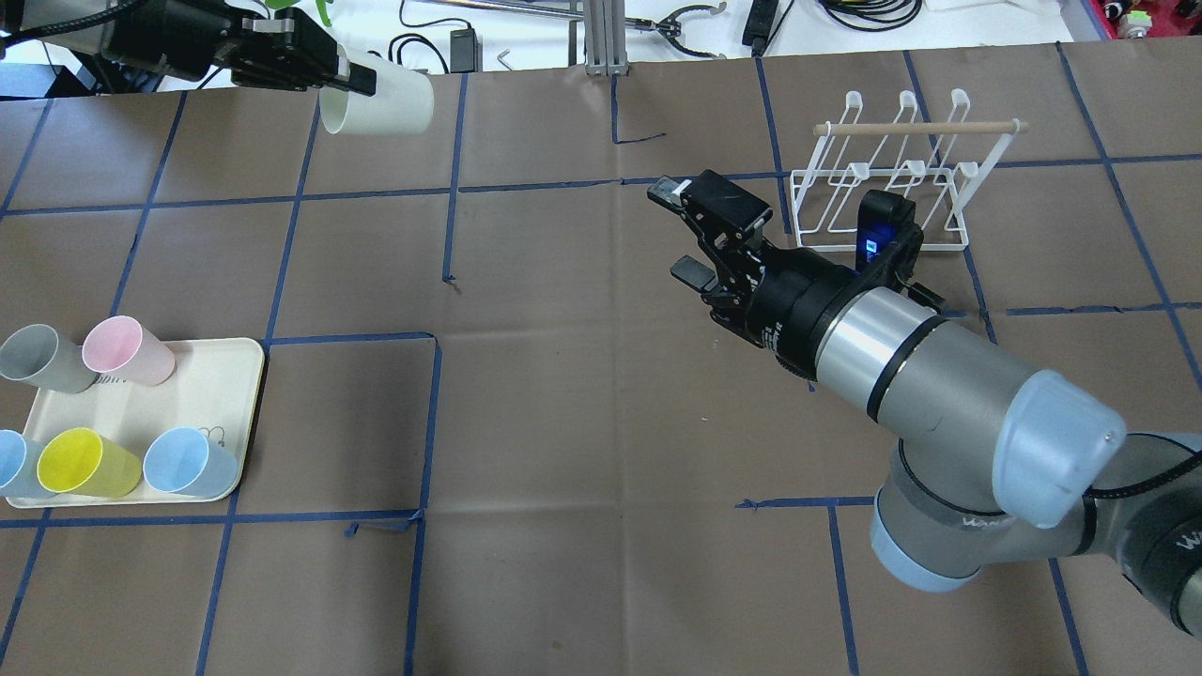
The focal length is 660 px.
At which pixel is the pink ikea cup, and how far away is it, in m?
(120, 344), 0.871 m
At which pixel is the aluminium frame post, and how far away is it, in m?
(605, 51), 1.026 m
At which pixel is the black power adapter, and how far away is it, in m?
(464, 46), 1.214 m
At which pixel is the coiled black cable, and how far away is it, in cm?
(864, 15), 120.8 cm
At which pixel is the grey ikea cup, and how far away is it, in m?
(32, 353), 0.860 m
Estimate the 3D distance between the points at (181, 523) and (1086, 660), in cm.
104.3
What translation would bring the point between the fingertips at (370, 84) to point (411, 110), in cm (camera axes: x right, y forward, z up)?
2.6, 3.1, -1.2
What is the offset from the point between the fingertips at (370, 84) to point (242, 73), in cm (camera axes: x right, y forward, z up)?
-7.6, -6.2, -1.6
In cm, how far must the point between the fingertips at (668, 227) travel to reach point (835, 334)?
18.2
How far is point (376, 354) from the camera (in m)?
0.89
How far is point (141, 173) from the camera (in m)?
1.04
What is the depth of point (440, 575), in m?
0.77
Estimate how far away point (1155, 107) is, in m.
0.99
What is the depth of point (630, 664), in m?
0.72
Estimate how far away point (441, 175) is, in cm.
100.3
